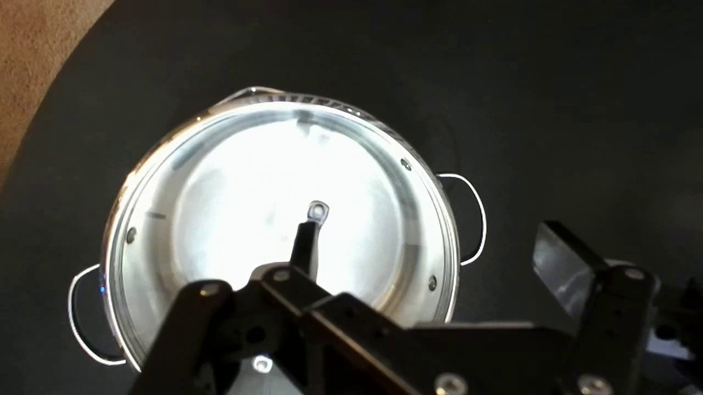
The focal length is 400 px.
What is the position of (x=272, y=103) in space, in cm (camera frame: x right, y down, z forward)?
(-5.7, -6.6, 28.1)

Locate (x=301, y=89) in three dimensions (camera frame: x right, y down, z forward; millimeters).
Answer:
(-51, -106, 389)

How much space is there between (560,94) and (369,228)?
24.8 cm

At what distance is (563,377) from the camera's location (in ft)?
0.241

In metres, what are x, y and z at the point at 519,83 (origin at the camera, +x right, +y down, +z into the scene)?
(0.173, -0.120, 0.421)

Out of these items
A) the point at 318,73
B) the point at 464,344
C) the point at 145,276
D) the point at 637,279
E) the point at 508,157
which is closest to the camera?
the point at 464,344

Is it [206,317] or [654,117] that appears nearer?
[206,317]

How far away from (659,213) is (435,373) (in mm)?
515

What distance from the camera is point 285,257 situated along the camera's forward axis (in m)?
0.401

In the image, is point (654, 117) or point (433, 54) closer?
point (433, 54)

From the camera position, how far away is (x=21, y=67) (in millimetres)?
1031

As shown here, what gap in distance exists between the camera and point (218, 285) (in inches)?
4.30

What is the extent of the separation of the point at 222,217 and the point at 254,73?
0.140 metres

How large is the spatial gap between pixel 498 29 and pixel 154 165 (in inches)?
13.73

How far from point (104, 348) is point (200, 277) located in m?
0.113

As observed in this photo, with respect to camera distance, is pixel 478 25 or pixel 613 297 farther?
pixel 478 25

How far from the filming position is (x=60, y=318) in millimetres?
379

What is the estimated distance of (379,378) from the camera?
76 mm

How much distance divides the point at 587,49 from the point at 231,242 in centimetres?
42.0

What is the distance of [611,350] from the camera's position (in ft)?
0.261

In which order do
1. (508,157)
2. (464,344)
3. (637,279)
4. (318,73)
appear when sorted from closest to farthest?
(464,344) → (637,279) → (318,73) → (508,157)

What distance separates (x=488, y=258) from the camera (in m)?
0.438

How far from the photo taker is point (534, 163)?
0.433 metres
